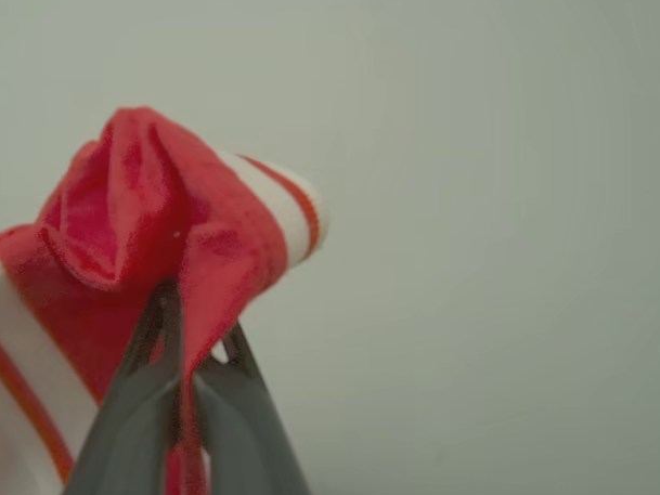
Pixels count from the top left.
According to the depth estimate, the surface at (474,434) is 0.44 m from the camera.
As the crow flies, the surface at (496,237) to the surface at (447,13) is 0.15 m.
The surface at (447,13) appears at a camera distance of 0.36 m.
